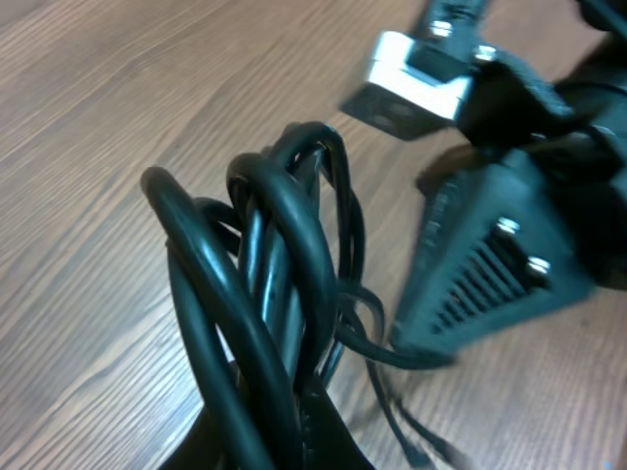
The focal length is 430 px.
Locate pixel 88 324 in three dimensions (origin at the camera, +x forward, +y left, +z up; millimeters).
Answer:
(327, 181, -72)

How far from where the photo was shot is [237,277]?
72mm

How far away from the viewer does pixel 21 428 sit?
28.7 cm

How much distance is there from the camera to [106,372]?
31.3 cm

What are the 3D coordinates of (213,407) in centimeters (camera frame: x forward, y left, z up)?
(6.7, 1.6, -2.8)

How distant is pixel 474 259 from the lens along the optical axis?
0.549 feet

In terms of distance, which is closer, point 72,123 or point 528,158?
point 528,158

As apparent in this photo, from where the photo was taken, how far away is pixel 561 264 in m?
0.169

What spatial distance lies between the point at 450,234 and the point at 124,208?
309mm

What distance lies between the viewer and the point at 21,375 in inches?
11.93

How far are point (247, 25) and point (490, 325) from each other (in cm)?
47.5

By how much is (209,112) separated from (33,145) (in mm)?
177

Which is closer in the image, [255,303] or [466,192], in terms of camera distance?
[255,303]

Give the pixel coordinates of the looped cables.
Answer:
[280,223]

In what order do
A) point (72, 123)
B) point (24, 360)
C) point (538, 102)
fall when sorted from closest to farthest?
point (538, 102)
point (24, 360)
point (72, 123)

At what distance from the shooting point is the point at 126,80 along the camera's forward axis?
17.73 inches

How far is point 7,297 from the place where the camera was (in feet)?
1.075
